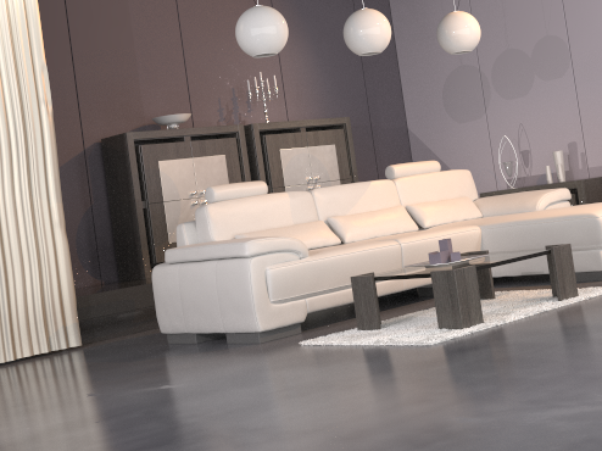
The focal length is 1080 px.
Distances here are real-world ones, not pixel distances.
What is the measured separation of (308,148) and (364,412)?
5742mm

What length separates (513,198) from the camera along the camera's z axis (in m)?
7.36

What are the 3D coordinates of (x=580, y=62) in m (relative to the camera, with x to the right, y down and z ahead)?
(2.33, -1.35, 8.79)

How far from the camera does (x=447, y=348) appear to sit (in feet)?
14.7

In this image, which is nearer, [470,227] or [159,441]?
[159,441]

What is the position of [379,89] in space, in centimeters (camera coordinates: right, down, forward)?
(75, -129, 1020)

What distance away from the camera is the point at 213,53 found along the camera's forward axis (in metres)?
8.99

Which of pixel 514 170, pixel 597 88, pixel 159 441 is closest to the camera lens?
pixel 159 441

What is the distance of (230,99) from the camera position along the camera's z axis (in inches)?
357

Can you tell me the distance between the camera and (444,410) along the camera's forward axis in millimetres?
3274

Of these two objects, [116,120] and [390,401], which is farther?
[116,120]

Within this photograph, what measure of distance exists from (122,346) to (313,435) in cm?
344

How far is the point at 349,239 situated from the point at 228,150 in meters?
2.13

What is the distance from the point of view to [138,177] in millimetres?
7983

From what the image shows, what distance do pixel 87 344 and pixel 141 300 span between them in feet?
1.59

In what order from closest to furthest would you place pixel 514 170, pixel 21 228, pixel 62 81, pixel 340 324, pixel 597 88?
pixel 340 324
pixel 21 228
pixel 62 81
pixel 597 88
pixel 514 170

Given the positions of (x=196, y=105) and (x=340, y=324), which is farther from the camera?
(x=196, y=105)

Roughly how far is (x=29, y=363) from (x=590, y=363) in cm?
367

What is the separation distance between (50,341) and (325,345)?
2205 mm

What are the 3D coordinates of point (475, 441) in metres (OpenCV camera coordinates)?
(0.45, 0.56, 2.82)

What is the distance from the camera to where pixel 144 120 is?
8.51 m

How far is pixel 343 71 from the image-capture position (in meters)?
9.91

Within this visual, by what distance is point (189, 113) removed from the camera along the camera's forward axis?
8373 millimetres
